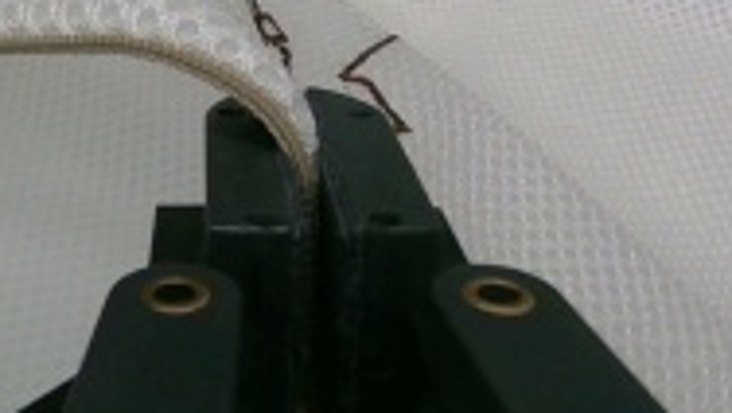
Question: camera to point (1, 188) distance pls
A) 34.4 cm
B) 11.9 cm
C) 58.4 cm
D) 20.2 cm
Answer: D

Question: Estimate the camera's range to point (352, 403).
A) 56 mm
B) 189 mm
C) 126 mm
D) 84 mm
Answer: D

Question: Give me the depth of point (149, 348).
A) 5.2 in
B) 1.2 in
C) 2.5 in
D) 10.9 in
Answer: C

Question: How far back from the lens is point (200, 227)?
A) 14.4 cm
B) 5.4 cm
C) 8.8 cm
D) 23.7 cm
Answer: C

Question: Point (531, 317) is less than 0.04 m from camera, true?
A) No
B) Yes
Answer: A

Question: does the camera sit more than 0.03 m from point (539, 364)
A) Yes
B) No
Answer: A

